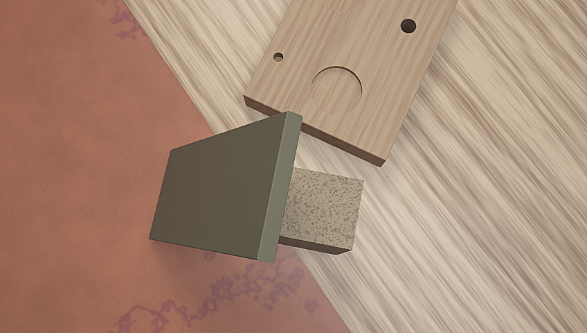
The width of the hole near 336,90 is 1.6 inches.
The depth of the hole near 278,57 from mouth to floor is 0.3 inches.
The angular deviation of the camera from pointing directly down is 12°.
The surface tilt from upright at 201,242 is 32°.
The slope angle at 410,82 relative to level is 0°.
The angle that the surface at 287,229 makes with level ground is 0°.
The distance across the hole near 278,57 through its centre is 0.3 inches.
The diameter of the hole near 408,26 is 0.5 inches.
